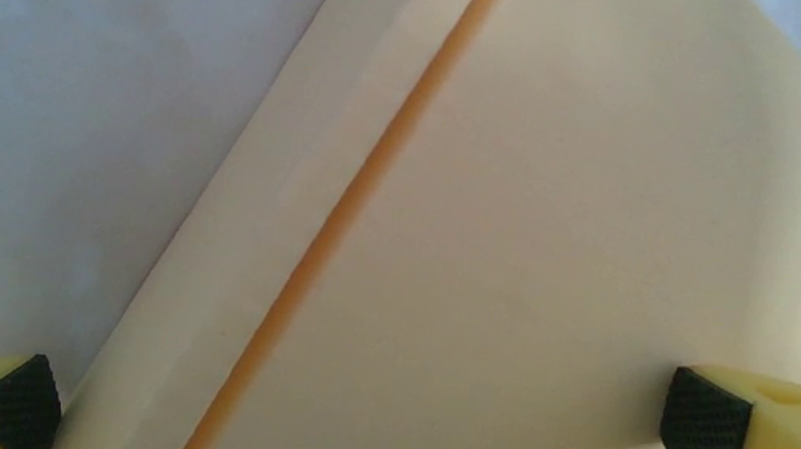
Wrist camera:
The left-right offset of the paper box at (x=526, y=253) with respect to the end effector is 2.0 cm to the right.
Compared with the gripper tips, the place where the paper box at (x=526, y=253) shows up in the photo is higher.
